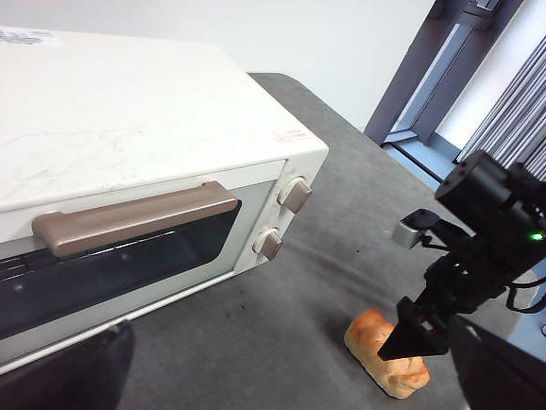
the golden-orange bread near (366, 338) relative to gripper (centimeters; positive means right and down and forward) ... 8, 23, 32
